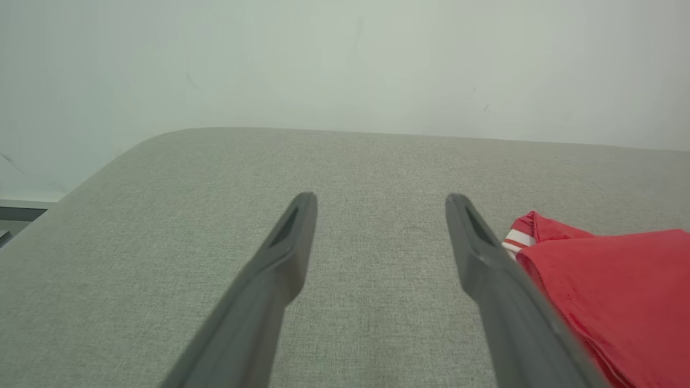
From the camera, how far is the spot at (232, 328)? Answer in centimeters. approx. 6.5 centimeters
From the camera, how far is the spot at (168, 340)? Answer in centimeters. approx. 21.3 centimeters
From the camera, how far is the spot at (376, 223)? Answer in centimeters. approx. 28.7 centimeters
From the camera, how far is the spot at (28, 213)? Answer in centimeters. approx. 82.1 centimeters
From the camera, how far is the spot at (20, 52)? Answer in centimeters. approx. 61.7 centimeters
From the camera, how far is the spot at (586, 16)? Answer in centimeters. approx. 52.9 centimeters
